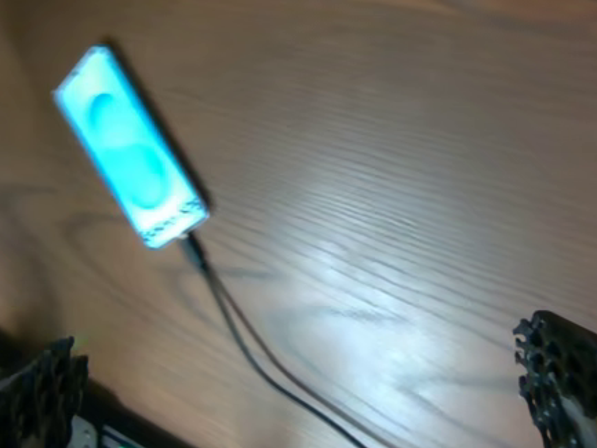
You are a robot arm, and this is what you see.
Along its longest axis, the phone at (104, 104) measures 14.7 centimetres.
